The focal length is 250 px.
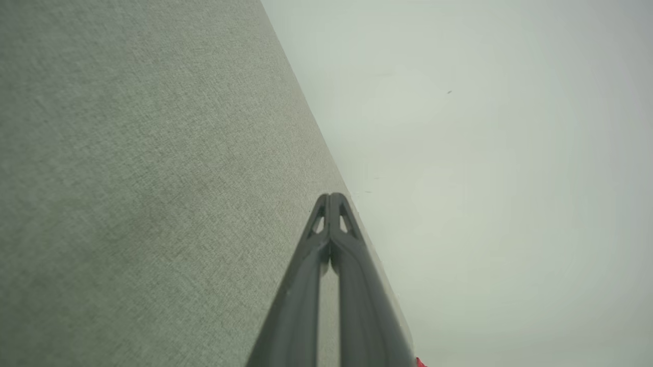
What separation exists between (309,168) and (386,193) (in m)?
0.305

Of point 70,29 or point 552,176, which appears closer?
point 70,29

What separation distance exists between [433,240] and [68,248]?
72.3 cm

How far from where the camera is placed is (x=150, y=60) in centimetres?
17.0

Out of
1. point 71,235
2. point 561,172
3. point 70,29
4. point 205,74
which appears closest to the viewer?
point 71,235

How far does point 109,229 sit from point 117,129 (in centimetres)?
5.9

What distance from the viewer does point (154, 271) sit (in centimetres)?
13.7

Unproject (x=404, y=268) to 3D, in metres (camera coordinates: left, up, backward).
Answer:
(-0.240, -0.231, -0.747)

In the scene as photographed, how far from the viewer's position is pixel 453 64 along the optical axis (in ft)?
1.565

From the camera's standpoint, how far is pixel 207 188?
0.184 metres

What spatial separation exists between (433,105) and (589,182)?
0.386m

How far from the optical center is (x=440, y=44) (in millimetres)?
464

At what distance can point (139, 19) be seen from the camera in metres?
0.172

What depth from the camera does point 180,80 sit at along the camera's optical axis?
19.1 cm

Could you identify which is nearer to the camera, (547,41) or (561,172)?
(547,41)

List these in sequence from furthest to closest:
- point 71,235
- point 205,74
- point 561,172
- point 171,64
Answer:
point 561,172 → point 205,74 → point 171,64 → point 71,235

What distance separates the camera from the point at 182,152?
0.172 m

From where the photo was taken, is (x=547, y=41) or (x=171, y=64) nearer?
(x=171, y=64)

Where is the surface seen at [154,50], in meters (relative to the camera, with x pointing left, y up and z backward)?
(0.128, 0.107, -0.176)

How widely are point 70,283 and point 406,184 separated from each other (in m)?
0.608

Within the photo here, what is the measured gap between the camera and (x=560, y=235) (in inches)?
23.90

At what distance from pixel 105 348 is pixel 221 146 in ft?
0.506

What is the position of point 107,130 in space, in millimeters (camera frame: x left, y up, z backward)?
(122, 35, -132)
